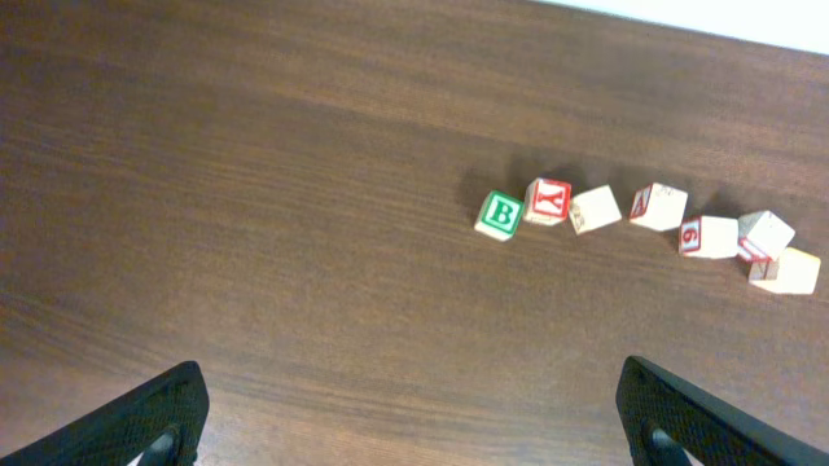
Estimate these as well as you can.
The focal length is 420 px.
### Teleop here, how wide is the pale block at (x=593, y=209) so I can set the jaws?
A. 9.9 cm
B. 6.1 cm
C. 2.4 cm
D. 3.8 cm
D.

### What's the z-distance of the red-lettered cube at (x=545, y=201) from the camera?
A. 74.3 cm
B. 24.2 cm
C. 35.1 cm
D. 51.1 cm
C.

